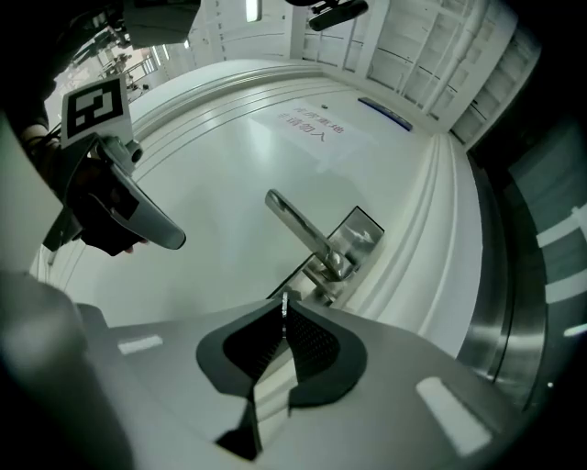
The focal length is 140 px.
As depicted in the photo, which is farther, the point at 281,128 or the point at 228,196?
the point at 281,128

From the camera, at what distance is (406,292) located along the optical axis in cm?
14.8

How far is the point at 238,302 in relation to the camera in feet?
0.57

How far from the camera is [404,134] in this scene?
38.7 cm

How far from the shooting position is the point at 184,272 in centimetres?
17.9

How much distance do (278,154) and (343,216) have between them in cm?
18.8

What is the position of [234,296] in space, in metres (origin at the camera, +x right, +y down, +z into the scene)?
(-0.081, 0.090, 0.175)

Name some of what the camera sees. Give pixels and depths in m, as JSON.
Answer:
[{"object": "key", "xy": [285, 304], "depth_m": 0.098}]

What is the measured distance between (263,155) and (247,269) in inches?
9.16

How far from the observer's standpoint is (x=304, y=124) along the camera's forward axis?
1.071 feet

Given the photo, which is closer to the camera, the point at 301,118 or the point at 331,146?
the point at 331,146

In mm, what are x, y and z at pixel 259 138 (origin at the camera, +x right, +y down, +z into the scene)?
(-80, -229, 293)

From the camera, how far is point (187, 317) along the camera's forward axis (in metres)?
0.16

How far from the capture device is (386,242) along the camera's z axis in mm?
209

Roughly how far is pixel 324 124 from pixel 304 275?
0.41 meters

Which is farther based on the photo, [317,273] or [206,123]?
[206,123]

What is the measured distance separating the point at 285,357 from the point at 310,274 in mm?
116

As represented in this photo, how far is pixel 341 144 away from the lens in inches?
11.96
